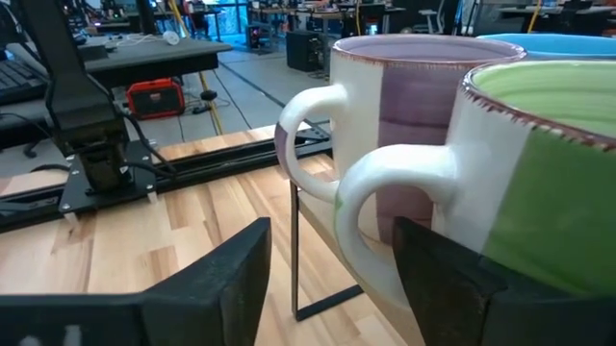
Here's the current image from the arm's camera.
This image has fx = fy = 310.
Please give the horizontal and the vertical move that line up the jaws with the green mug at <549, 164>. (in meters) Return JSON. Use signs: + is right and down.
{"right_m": 0.036, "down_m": -0.037}
